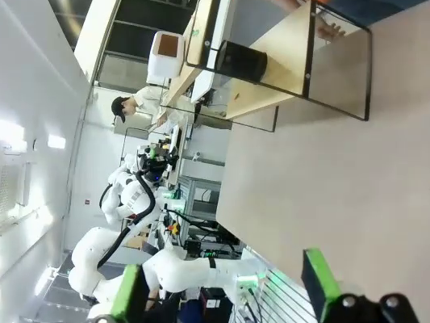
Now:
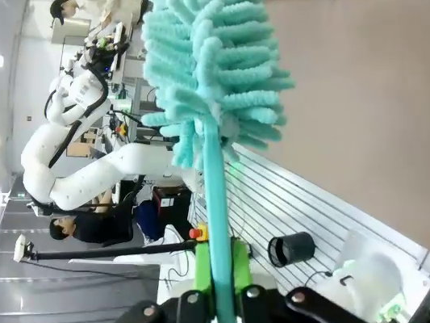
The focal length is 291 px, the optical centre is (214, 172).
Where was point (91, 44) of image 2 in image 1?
[143, 152]
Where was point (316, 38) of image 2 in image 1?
[348, 164]
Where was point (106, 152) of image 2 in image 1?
[158, 247]
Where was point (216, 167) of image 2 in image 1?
moved
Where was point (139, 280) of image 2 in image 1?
out of view
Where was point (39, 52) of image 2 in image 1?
[101, 140]
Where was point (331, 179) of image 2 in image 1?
hidden
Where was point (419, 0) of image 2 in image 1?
out of view
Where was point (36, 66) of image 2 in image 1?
[98, 153]
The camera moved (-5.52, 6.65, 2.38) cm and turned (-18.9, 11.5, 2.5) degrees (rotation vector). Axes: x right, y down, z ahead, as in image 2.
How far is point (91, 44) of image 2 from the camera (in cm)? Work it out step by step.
In image 1: (143, 152)
Lens distortion: too large to triangulate
Estimated depth ≈ 93.6 cm
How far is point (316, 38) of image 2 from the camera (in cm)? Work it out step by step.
In image 1: (348, 164)
Lens distortion: too large to triangulate
Estimated depth ≈ 52.6 cm
